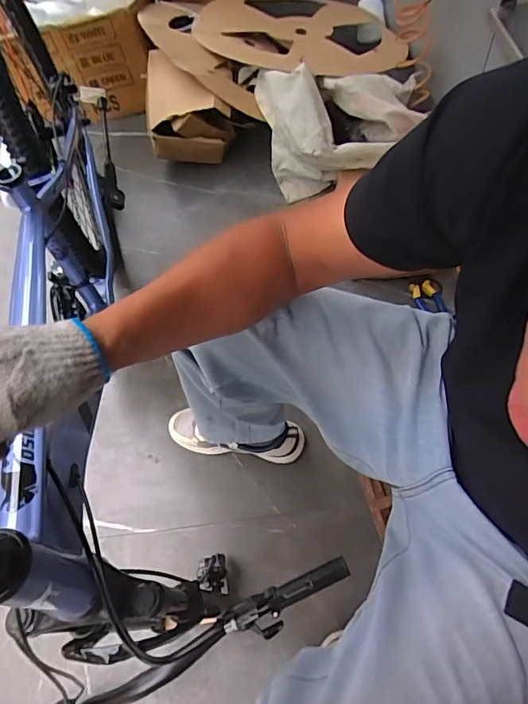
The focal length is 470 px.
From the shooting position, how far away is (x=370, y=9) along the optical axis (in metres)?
1.36

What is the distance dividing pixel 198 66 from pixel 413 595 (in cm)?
123.7

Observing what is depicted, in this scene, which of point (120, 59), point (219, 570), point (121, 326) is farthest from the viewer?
point (120, 59)

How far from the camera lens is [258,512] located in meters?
0.91

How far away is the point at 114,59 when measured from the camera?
1369 millimetres

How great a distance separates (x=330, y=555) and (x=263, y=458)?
0.22 metres

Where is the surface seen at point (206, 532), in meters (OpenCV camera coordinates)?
(-0.109, 0.344, 0.900)

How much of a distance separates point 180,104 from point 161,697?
4.091 ft

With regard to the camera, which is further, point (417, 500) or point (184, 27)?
point (184, 27)

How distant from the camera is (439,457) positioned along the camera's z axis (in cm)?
48.4

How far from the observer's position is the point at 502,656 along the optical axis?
1.296 ft

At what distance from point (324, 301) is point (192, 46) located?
102.2 centimetres

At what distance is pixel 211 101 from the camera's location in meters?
1.17

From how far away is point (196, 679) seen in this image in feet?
2.59

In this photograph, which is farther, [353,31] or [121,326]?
[353,31]

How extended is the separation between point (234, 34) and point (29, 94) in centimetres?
61.5

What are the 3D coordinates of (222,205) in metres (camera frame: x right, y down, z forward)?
(-0.115, -0.404, 1.305)

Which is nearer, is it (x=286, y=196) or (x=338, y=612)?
(x=338, y=612)

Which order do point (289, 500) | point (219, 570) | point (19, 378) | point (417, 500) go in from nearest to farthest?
point (19, 378) → point (417, 500) → point (219, 570) → point (289, 500)

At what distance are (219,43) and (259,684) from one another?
1.46 metres

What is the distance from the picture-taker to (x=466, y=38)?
1105 millimetres

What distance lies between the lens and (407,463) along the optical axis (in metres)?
0.52

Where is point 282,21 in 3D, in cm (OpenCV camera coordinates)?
(5.2, -91.2, 130.9)
